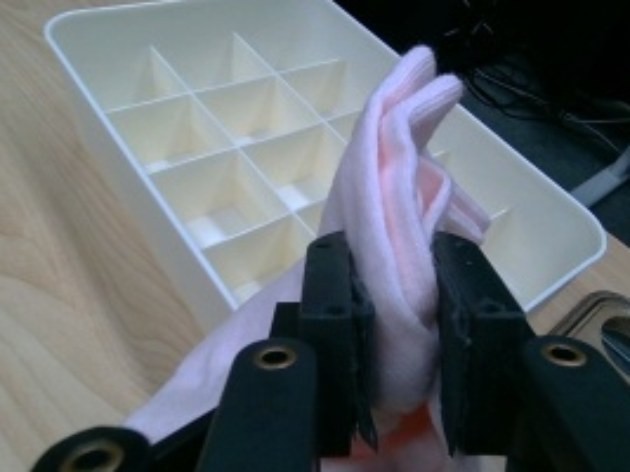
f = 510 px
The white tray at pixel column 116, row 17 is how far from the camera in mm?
329

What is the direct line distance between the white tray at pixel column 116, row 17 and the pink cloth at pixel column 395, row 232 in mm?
308

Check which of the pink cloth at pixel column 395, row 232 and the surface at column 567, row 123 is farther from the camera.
surface at column 567, row 123

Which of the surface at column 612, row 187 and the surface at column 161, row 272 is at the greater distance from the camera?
surface at column 612, row 187

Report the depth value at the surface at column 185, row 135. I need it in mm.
345

